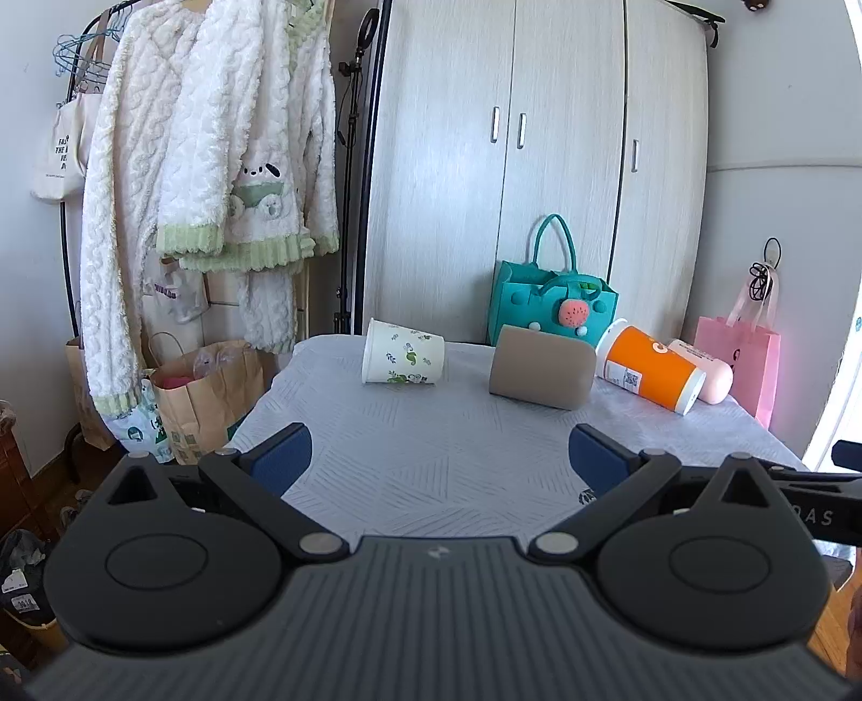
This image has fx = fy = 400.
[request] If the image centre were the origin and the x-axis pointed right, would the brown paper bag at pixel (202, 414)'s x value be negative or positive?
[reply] Negative
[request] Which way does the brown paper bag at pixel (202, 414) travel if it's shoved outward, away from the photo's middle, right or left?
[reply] Left
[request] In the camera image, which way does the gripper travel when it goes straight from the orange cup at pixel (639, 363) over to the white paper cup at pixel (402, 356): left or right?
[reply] Left
